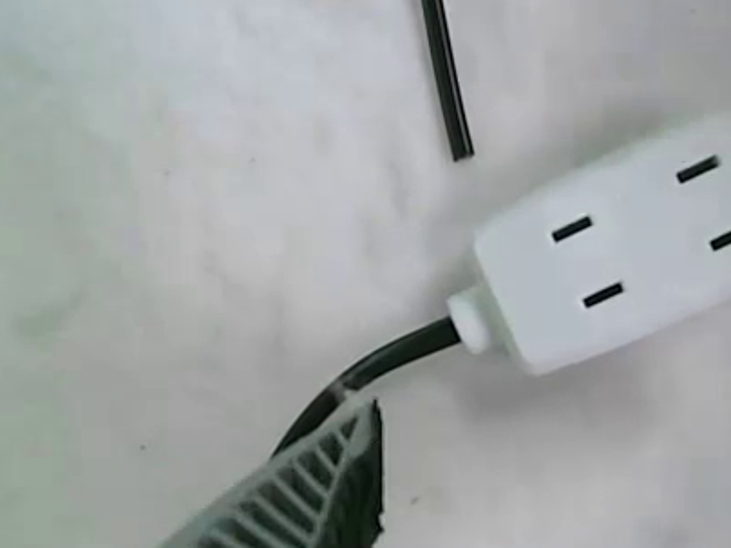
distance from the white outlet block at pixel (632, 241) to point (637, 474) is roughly 0.04m
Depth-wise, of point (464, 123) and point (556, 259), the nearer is point (556, 259).
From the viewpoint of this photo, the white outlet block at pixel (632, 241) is 0.13m away.
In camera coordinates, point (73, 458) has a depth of 0.17m.
